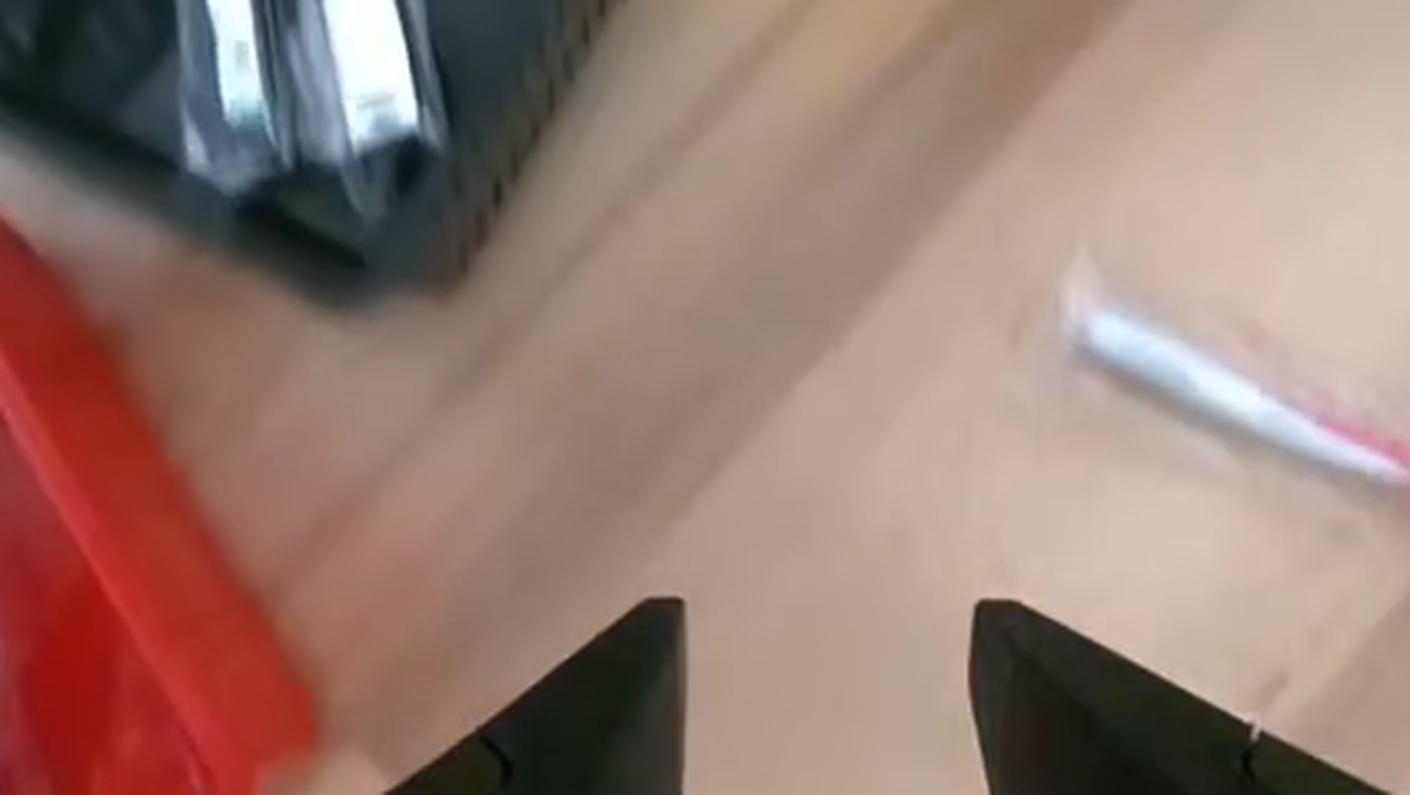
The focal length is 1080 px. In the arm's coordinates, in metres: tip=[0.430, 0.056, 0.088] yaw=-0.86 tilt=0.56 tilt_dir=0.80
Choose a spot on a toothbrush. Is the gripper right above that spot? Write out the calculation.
Toothbrush: pixel (1395, 477)
Spot straight below the gripper: (821, 675)
Error right in the picture ≈ 0.104 m
Error up in the picture ≈ 0.035 m
Picture right, in the arm's axes = (cos(yaw), sin(yaw)) = (cos(-0.86), sin(-0.86)) = (0.652, -0.758)
Picture up, in the arm's axes = (-sin(yaw), cos(yaw)) = (0.758, 0.652)
Move = error right · picture right + error up · picture up = 0.104 · (0.652, -0.758) + 0.035 · (0.758, 0.652) = (0.094, -0.056) m
Target = tip + move = (0.430, 0.056) + (0.094, -0.056) = (0.524, 0.000) m
Distance to move = √(0.094² + (-0.056)²) = 0.109 m
Lined up (within 0.02 m)? 0.109 ≥ 0.02, so no
